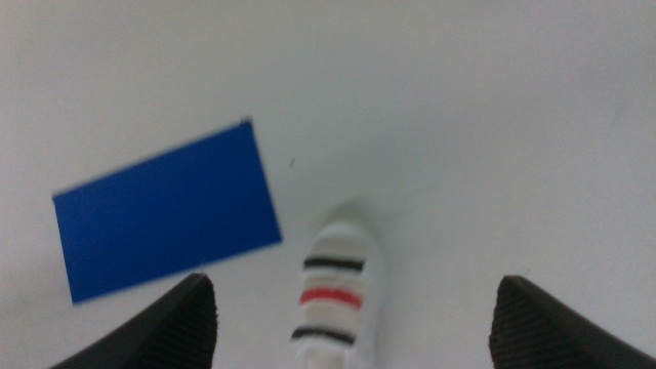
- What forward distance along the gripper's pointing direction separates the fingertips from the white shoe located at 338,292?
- Around 5.3 inches to go.
